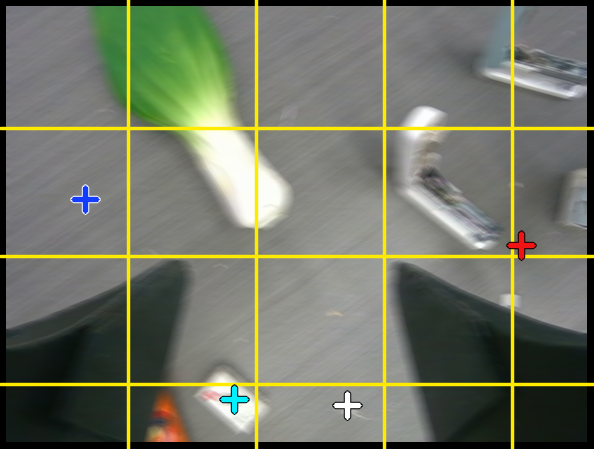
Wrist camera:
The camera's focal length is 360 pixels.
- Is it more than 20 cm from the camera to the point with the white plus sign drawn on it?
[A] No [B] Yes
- B
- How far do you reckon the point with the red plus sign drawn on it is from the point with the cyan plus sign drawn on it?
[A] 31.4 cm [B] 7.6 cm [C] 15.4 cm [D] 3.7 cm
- A
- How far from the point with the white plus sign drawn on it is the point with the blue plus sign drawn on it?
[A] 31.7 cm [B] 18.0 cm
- A
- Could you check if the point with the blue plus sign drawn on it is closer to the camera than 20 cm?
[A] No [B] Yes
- A
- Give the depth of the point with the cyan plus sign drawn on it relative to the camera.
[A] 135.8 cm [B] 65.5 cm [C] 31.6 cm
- C
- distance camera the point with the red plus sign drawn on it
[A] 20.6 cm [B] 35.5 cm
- B
